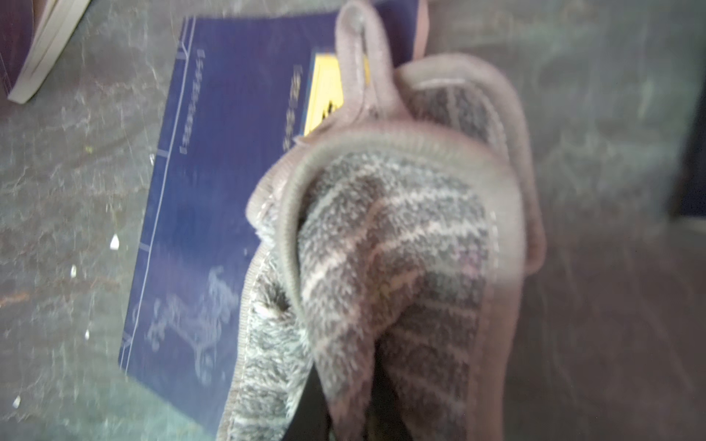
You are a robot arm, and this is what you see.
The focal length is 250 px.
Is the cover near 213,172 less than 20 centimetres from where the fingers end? yes
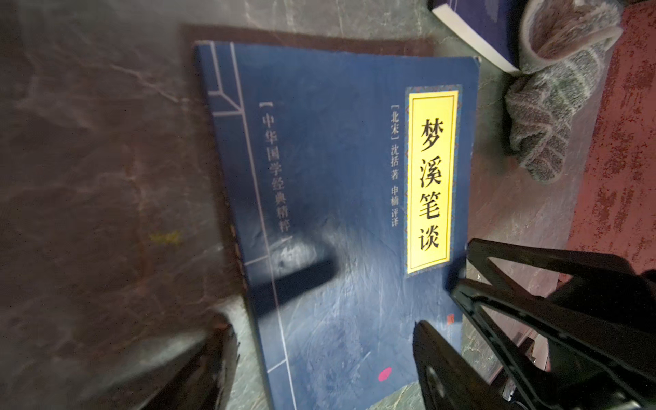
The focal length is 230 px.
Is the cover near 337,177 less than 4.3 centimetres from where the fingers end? no
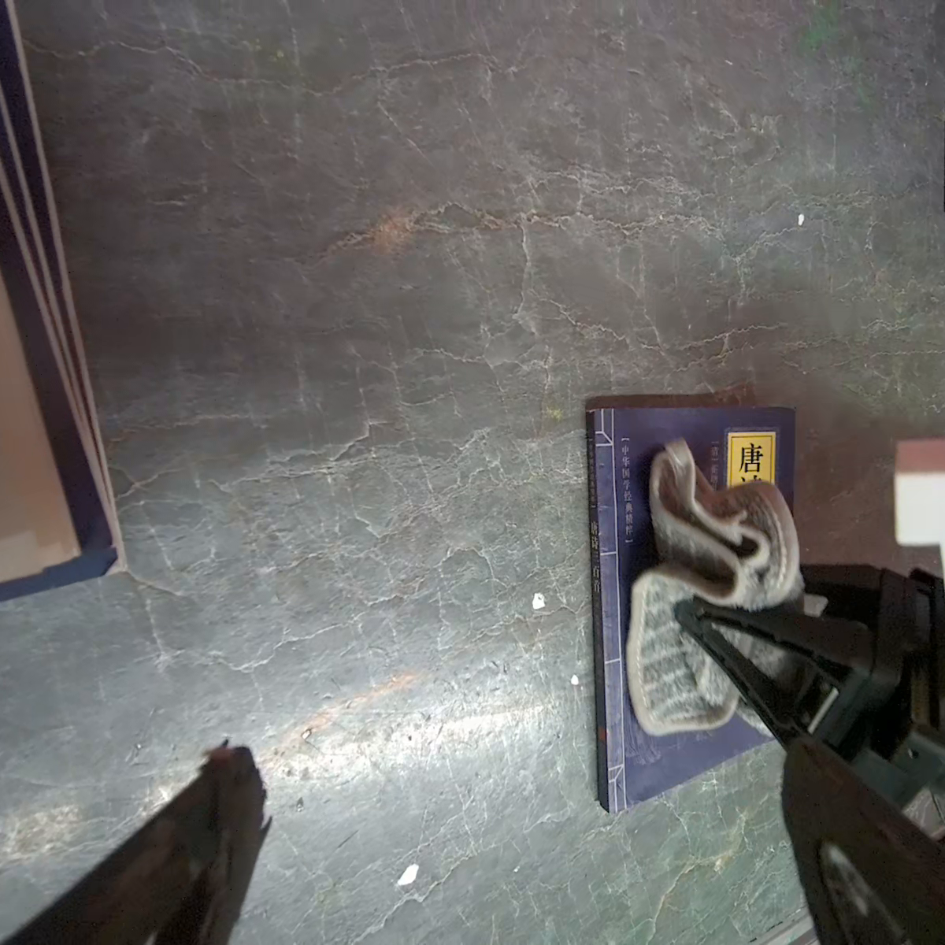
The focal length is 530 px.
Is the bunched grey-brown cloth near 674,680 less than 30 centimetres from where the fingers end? yes
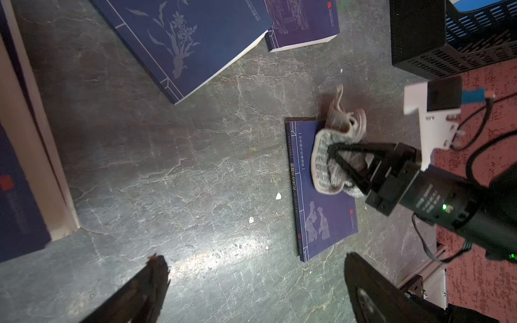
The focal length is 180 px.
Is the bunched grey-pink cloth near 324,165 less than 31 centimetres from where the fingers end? yes
